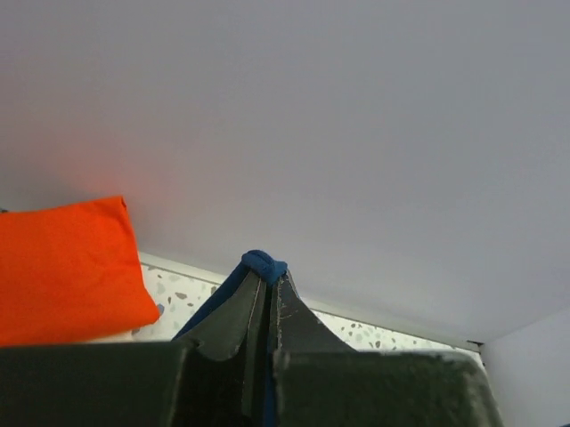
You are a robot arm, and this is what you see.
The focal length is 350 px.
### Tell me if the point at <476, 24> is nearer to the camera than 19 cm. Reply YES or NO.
NO

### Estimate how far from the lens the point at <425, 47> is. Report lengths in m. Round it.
0.38

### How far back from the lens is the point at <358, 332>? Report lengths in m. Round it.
0.75

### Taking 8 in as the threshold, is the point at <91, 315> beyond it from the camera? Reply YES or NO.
YES

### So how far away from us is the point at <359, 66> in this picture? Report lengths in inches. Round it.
16

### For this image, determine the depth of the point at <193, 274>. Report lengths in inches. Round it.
25

